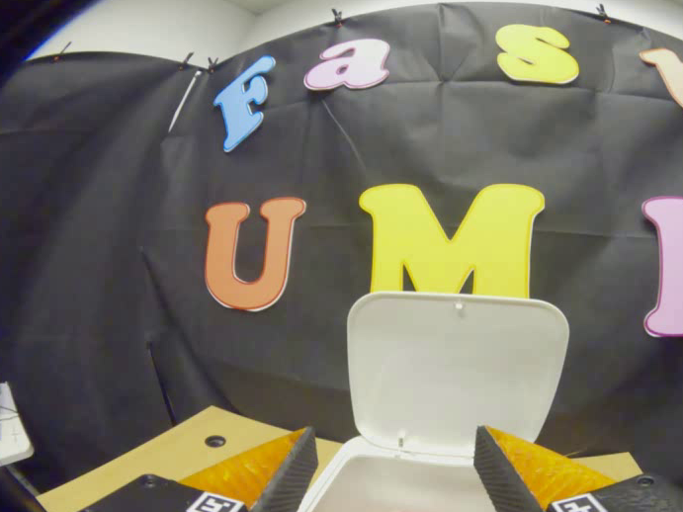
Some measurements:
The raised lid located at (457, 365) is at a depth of 9.5 in.
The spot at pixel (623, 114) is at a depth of 15.2 in.
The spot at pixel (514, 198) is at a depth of 19.8 in.
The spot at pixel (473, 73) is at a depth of 21.6 in.
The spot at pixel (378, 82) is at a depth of 25.7 in.
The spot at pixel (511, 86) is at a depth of 20.1 in.
